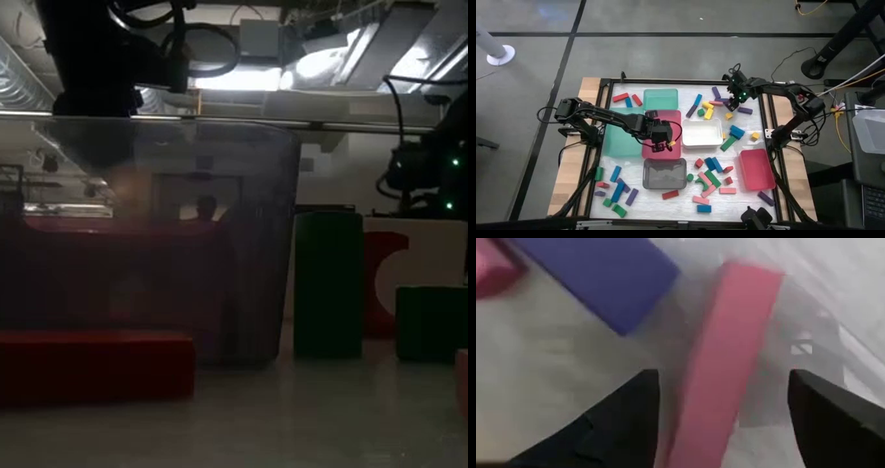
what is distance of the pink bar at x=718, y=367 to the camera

10.2 centimetres from the camera.

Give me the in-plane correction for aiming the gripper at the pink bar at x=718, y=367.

0.2 centimetres to the left and 0.9 centimetres up should do it.

